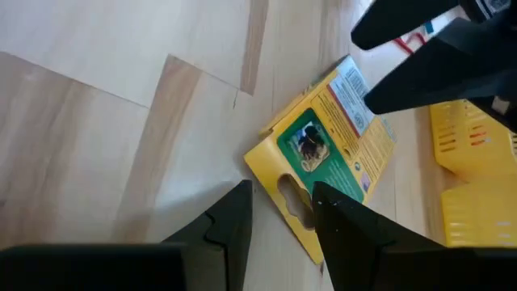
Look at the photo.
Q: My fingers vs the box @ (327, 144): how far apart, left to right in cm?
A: right by 2.3
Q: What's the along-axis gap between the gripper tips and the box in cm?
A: 2.3
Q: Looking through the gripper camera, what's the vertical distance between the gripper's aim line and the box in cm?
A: up by 1.3
